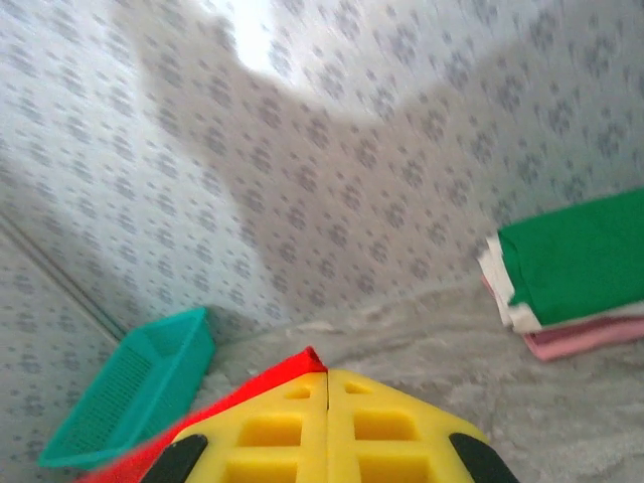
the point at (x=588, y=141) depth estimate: 0.598 m
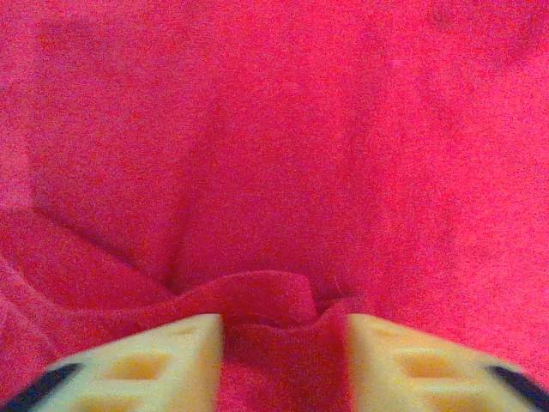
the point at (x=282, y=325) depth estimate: 0.103 m
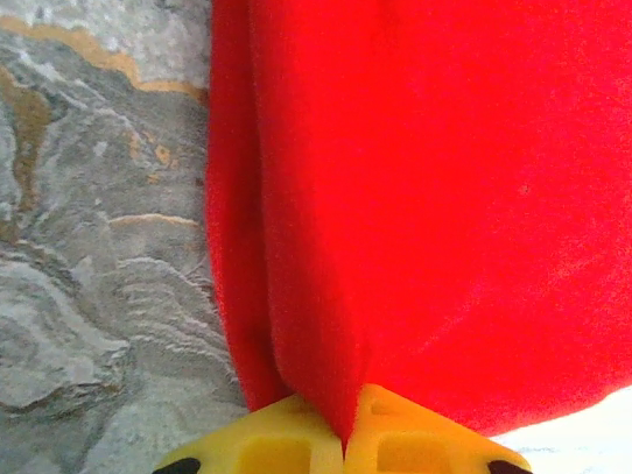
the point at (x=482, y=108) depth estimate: 0.102 m
